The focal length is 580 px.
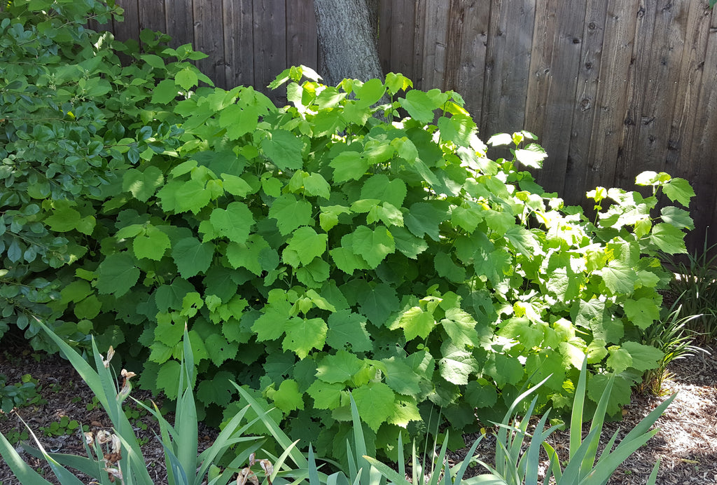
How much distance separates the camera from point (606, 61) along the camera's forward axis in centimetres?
334

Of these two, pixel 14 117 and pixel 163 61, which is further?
pixel 163 61

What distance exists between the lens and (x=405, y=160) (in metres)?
2.24

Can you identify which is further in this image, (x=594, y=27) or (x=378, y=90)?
(x=594, y=27)

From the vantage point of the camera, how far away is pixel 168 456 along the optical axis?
129 centimetres

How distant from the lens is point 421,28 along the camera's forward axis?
351cm

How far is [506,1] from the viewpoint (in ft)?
11.1

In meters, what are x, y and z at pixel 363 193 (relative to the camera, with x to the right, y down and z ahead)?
(0.02, -0.19, 2.28)

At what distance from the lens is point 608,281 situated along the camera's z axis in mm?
2557

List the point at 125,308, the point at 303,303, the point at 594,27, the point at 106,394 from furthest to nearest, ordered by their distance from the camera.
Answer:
the point at 594,27 > the point at 125,308 > the point at 303,303 > the point at 106,394

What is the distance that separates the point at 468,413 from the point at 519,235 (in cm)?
79

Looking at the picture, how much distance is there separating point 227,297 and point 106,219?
89 cm

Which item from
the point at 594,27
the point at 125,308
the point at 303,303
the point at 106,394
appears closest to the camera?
the point at 106,394

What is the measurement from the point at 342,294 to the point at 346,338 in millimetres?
280

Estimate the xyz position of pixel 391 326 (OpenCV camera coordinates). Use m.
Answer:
(0.13, 0.33, 2.23)

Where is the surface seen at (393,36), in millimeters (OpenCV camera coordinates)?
(218, -1267, 3557)

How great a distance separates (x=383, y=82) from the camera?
3.55 m

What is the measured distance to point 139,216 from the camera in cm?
254

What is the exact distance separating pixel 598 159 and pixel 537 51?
0.74m

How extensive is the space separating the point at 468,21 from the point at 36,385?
9.76 feet

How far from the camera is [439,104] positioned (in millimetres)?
2371

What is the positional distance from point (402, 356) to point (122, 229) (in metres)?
1.22

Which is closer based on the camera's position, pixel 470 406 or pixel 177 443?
pixel 177 443
